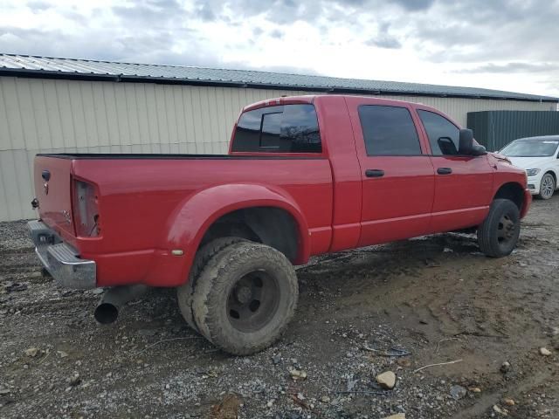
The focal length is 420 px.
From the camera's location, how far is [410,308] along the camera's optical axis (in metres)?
3.96

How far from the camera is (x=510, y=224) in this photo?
542cm

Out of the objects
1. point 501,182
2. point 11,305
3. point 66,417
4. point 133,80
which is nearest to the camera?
point 66,417

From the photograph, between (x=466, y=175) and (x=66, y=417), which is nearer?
(x=66, y=417)

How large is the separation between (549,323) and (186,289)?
3.05 m

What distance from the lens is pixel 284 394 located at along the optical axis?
2.70 m

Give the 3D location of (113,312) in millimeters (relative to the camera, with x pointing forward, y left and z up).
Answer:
(2881, 1136, -707)

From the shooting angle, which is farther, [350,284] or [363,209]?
[350,284]

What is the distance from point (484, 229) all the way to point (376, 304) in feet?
6.90

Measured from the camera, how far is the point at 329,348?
10.7 ft

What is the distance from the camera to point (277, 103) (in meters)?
4.35

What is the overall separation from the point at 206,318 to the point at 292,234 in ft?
3.44

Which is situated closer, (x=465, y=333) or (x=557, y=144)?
(x=465, y=333)

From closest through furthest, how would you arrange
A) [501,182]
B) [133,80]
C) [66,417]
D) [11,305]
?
[66,417] → [11,305] → [501,182] → [133,80]

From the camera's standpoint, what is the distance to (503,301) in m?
4.07

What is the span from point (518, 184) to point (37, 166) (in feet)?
18.2

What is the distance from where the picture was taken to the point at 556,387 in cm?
275

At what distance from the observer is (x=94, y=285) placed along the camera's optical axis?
2.69m

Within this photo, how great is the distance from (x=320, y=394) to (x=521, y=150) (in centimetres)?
1115

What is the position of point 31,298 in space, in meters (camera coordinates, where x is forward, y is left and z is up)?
(4.37, 2.57, -0.92)

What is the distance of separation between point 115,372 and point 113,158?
150 centimetres

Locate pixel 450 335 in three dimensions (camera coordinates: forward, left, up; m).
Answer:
(3.42, -1.38, -1.02)

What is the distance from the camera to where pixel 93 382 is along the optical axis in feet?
9.33
